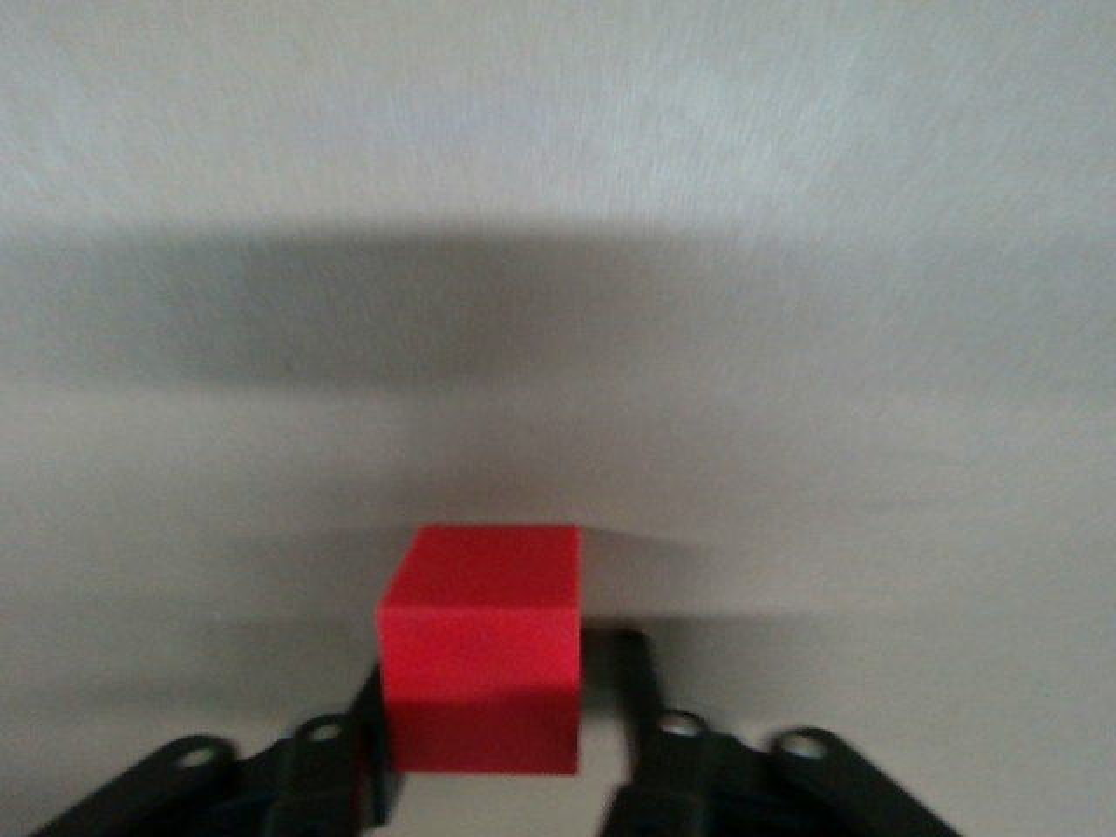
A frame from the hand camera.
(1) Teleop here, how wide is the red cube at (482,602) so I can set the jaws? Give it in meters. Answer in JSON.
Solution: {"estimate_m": 0.034}
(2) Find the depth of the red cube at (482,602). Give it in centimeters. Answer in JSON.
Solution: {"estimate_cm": 11.5}
